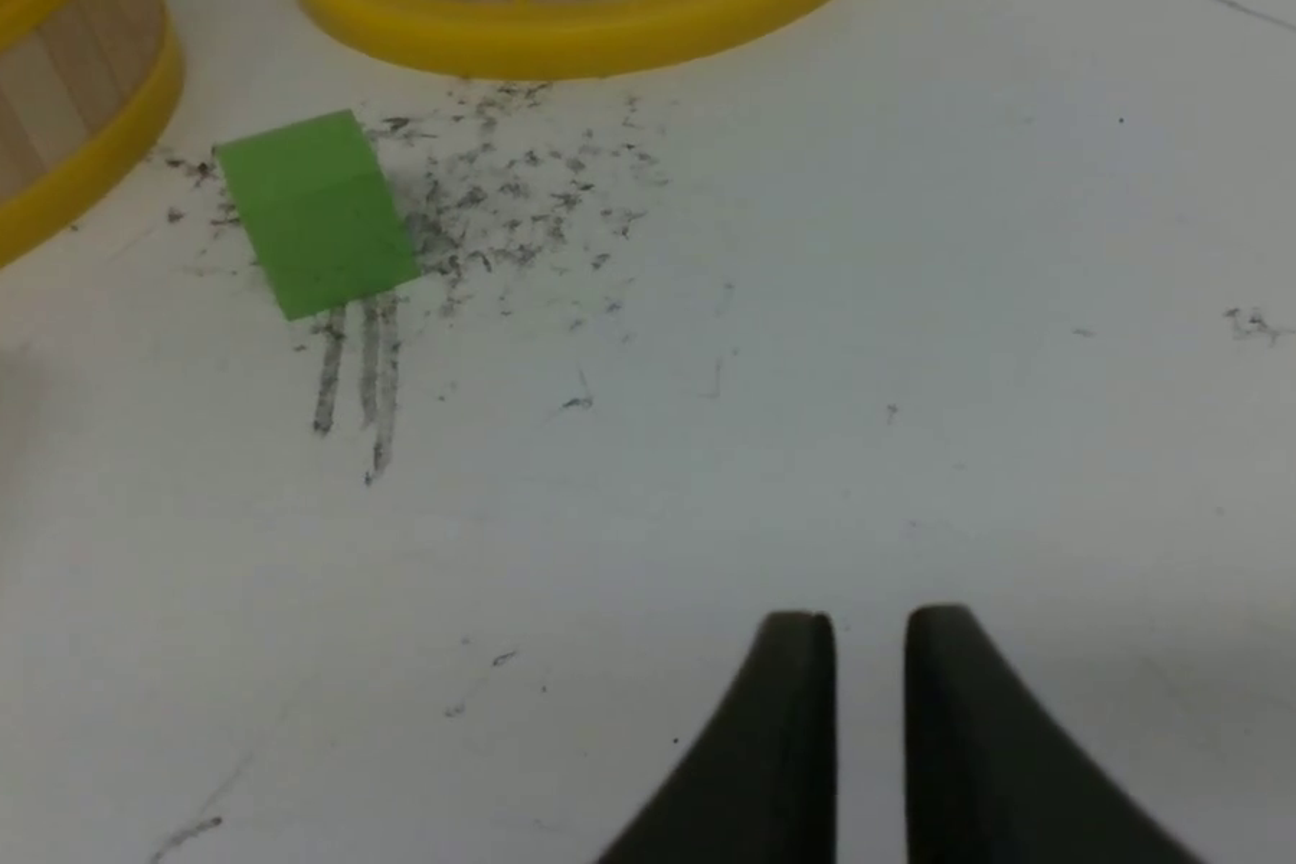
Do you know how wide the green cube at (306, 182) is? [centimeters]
Roughly 3.2 centimeters.
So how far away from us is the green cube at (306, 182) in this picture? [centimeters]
Roughly 28.9 centimeters.
